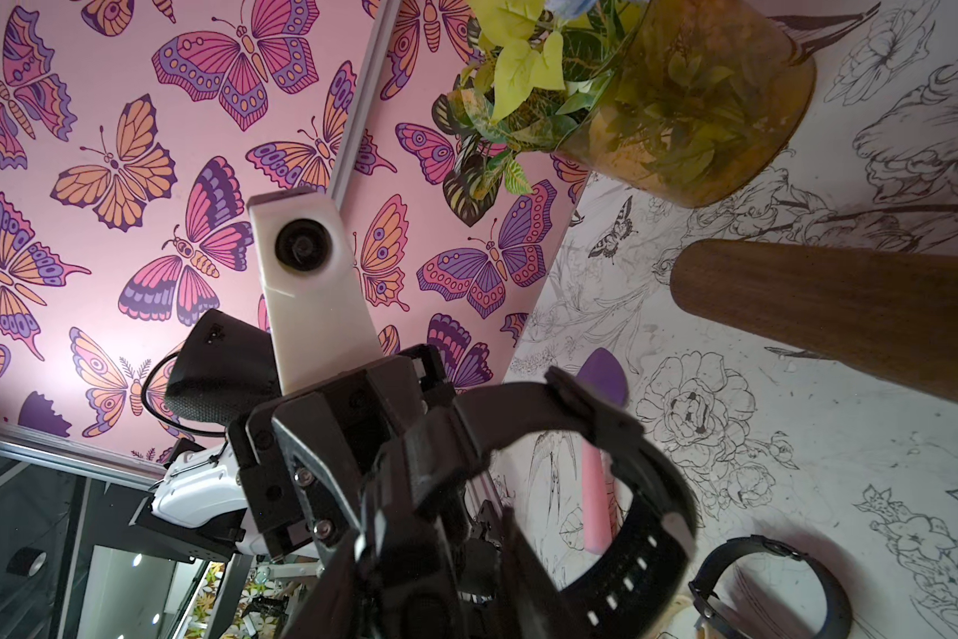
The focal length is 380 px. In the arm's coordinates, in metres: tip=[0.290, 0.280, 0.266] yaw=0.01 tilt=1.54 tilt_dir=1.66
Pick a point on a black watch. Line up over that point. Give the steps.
Black watch: pixel (743, 546)
Going straight down, the gripper lands at: (596, 595)
Error right in the image: about -0.057 m, ignoring height (the point only appears right of the landing spot because of the viewpoint)
Error up in the image: about 0.091 m
Image right, in the arm's axes = (cos(yaw), sin(yaw)) = (cos(0.01), sin(0.01)) = (1.000, 0.010)
Image up, in the arm's axes = (-sin(yaw), cos(yaw)) = (-0.010, 1.000)
Move = error right * image right + error up * image up = -0.057 * (1.000, 0.010) + 0.091 * (-0.010, 1.000) = (-0.058, 0.090) m
Goal = tip + move = (0.290, 0.280) + (-0.058, 0.090) = (0.232, 0.370) m
Distance to move = sqrt((-0.058)^2 + 0.090^2) = 0.107 m
Lined up before moving (within 0.02 m)? 0.107 >= 0.02, so no
